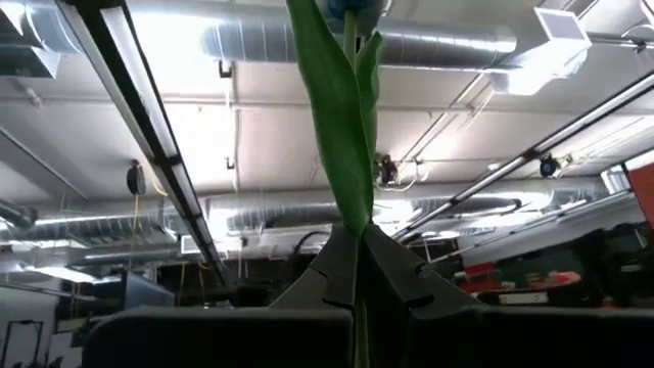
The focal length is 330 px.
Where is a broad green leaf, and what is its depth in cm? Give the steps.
Location: (325, 70)
Edges: (313, 120), (360, 109)
Size in the image = √((360 − 313)² + (120 − 109)²) = 48 px
Physical size ≈ 1.5 cm
Distance = focal length × physical size ÷ size in the image = 330 × 1.5 ÷ 48 = 10.3 cm
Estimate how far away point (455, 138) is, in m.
3.946
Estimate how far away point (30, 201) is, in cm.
396.9
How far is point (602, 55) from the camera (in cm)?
299.1
